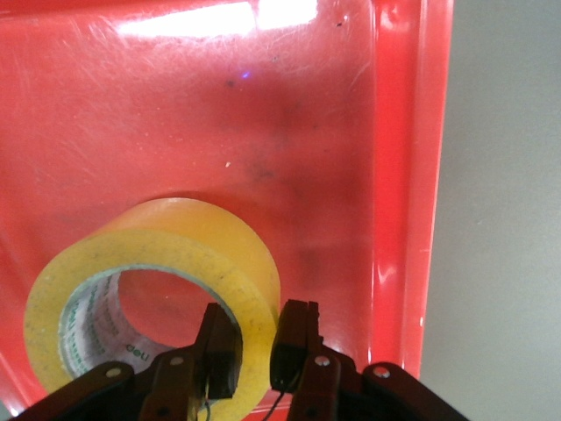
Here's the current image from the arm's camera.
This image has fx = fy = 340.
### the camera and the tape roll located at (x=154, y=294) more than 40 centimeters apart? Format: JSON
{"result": false}

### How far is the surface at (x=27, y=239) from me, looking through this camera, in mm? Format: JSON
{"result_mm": 194}

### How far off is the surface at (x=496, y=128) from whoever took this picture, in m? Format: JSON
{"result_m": 0.191}

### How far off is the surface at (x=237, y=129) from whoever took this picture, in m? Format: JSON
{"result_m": 0.178}

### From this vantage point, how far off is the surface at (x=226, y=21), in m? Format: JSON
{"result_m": 0.158}

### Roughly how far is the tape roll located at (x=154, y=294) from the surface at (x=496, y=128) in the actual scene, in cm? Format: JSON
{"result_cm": 22.8}

